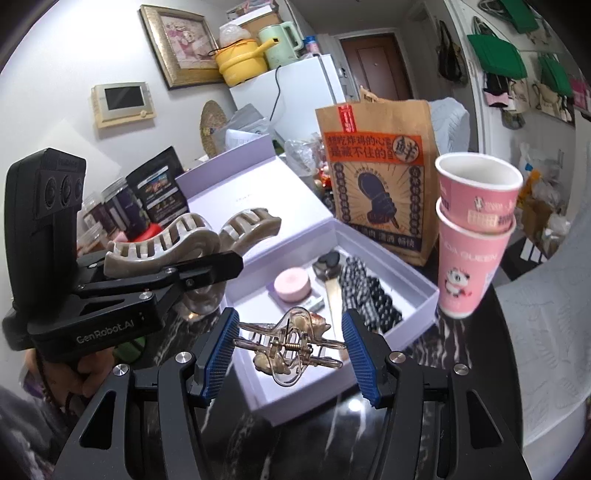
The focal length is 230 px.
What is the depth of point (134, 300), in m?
0.083
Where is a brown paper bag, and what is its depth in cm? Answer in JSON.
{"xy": [376, 177], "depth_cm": 27.3}
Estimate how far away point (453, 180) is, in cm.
13.8
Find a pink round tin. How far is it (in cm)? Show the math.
Pixel: (291, 284)
Opposite edges: (275, 291), (310, 280)
Apparent span = √((310 - 275)² + (291 - 280)²) = 37 px
Real span ≈ 4.9 cm
Distance from the camera = focal length × real span / apparent span = 230 × 4.9 / 37 = 30.5 cm
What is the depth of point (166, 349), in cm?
32.6
